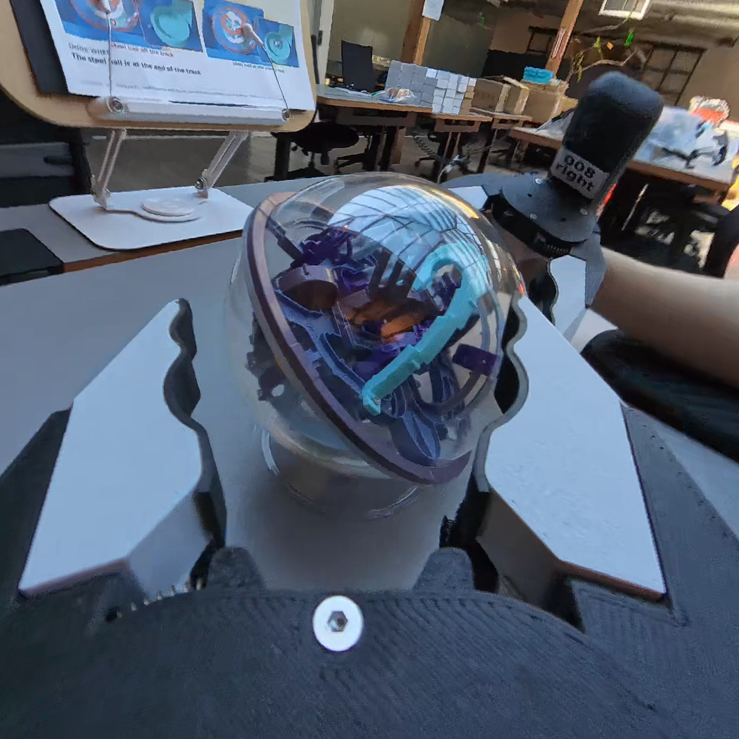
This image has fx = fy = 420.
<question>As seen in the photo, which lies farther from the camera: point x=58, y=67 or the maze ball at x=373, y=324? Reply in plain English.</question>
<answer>When point x=58, y=67 and the maze ball at x=373, y=324 are compared by camera distance, the farther is point x=58, y=67.</answer>
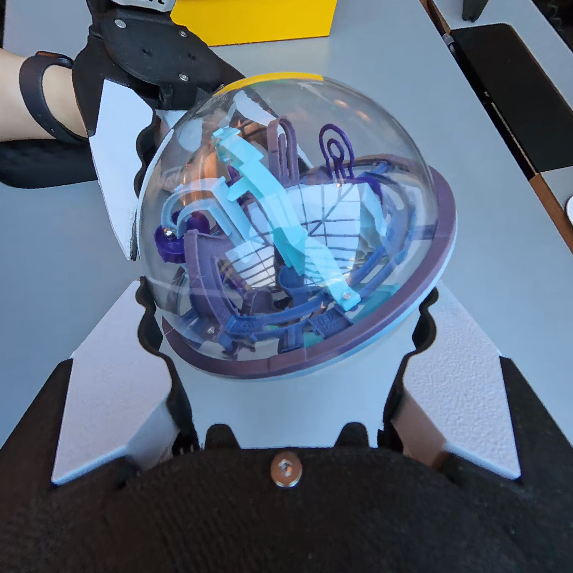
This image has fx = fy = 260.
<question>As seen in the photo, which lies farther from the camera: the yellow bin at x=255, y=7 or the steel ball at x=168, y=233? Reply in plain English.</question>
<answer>When the yellow bin at x=255, y=7 and the steel ball at x=168, y=233 are compared by camera distance, the farther is the yellow bin.</answer>
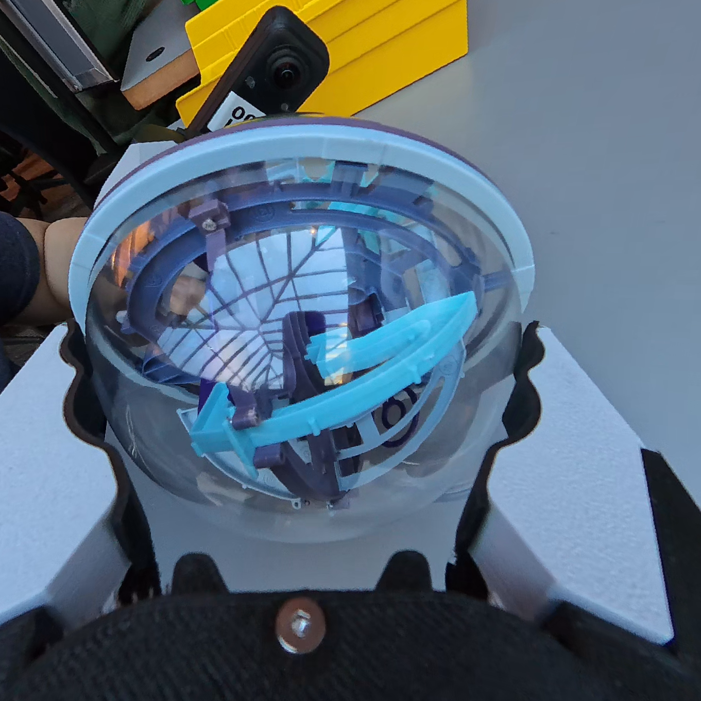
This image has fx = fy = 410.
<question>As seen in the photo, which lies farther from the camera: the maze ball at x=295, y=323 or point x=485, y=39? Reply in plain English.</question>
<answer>When the maze ball at x=295, y=323 and point x=485, y=39 are compared by camera distance, the farther is point x=485, y=39.</answer>
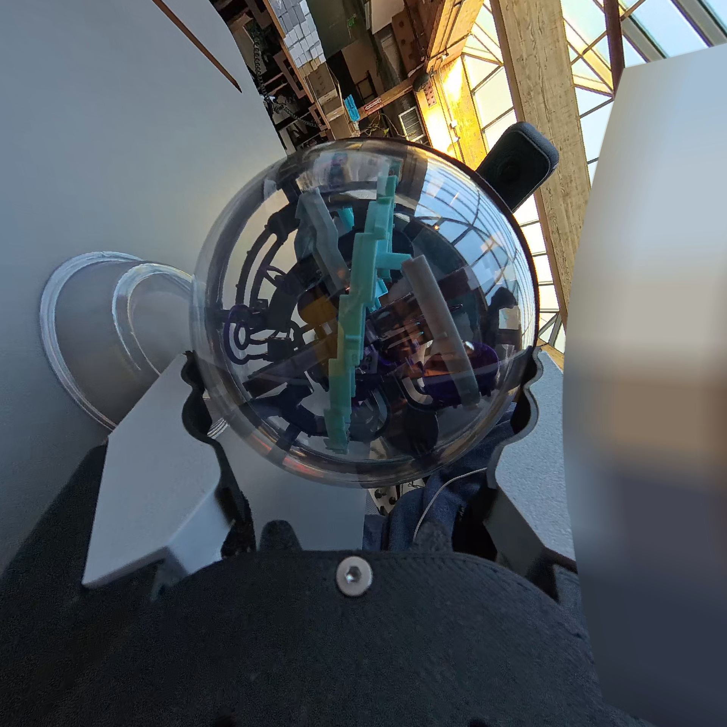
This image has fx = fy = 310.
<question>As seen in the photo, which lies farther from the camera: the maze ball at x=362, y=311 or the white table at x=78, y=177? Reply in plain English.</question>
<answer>When the maze ball at x=362, y=311 and the white table at x=78, y=177 are compared by camera distance, the farther is the white table.</answer>
